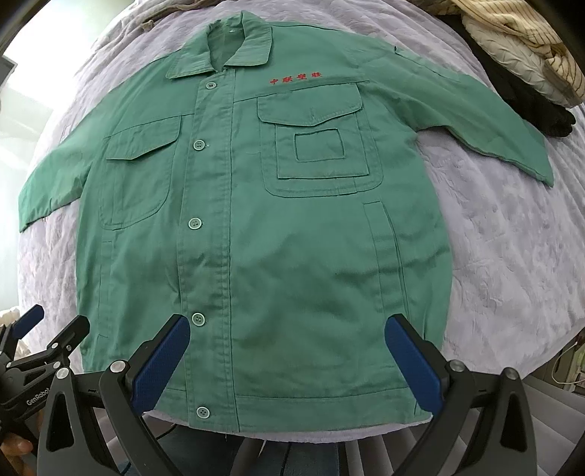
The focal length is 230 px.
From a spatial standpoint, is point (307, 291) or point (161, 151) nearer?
point (307, 291)

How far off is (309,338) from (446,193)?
8.78 inches

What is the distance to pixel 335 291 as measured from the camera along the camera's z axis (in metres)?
0.212

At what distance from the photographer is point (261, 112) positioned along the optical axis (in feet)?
0.875

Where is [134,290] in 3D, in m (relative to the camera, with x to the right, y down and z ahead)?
(-0.191, 0.061, 0.229)

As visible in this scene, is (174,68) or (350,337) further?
(174,68)

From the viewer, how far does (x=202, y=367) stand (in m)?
0.207

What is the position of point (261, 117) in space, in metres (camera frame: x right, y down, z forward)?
(-0.039, -0.154, 0.266)

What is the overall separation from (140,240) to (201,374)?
0.174m

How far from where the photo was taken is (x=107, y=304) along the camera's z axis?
230 mm

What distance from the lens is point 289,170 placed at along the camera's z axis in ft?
0.822

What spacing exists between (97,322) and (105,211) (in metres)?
0.161

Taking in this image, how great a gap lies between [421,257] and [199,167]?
27.0cm

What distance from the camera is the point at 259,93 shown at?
0.269 metres

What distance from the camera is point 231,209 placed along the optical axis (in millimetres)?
246

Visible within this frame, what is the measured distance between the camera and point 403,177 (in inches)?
8.89

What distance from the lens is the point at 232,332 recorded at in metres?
0.217

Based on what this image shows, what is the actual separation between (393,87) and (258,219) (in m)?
0.255

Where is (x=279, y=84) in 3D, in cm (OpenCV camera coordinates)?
(-1.6, -20.8, 26.5)

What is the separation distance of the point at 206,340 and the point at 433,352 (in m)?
0.216
